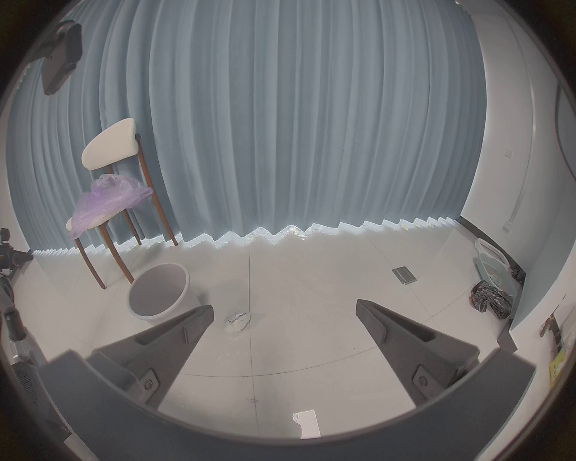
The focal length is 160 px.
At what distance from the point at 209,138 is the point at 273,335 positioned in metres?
0.92

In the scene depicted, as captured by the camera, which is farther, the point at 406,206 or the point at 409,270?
the point at 406,206

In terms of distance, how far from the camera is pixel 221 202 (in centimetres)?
85.8

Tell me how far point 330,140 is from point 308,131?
4.91 inches

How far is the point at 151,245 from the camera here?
2.886ft

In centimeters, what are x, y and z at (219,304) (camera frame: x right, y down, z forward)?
(-28.9, 31.3, 59.1)

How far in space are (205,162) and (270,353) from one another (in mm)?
872

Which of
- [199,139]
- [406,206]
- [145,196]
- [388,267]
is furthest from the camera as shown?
[406,206]

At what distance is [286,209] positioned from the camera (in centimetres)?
92.9

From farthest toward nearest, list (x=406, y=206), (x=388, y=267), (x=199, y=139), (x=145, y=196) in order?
1. (x=406, y=206)
2. (x=388, y=267)
3. (x=199, y=139)
4. (x=145, y=196)

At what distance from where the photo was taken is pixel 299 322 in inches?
21.03

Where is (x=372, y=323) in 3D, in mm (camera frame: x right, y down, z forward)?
(50, 54, 76)

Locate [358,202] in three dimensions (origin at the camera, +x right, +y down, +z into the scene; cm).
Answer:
(46.4, -18.1, 94.5)

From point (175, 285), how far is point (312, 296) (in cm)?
56.8

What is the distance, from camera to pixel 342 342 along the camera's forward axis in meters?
0.46

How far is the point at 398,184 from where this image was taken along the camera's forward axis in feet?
2.93

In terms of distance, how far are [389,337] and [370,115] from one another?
967 mm

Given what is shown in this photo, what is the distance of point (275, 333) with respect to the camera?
50.1 centimetres

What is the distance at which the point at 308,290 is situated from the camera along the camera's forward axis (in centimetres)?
65.2

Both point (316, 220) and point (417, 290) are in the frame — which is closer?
point (417, 290)

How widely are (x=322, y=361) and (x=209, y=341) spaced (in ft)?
1.33

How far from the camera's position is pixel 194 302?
44.9 cm

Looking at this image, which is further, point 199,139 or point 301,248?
point 301,248
